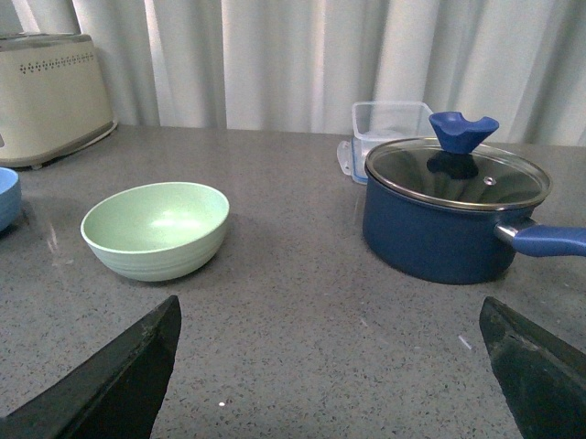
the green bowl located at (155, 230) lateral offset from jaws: 0.162 metres left
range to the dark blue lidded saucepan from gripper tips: 0.240 metres
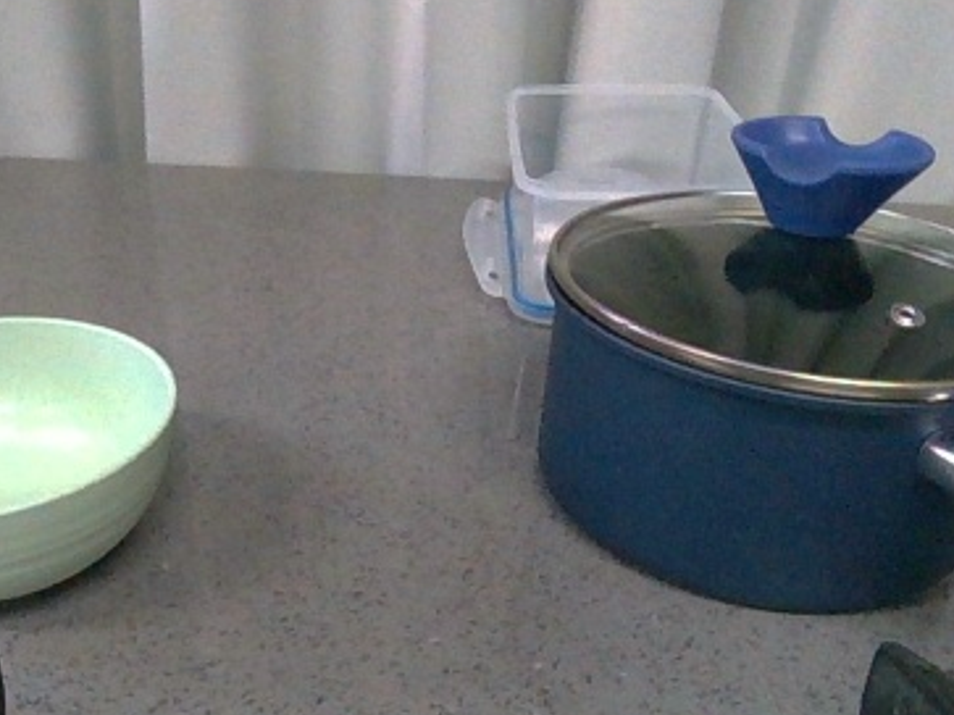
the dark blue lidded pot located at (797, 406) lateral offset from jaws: 0.129 metres right
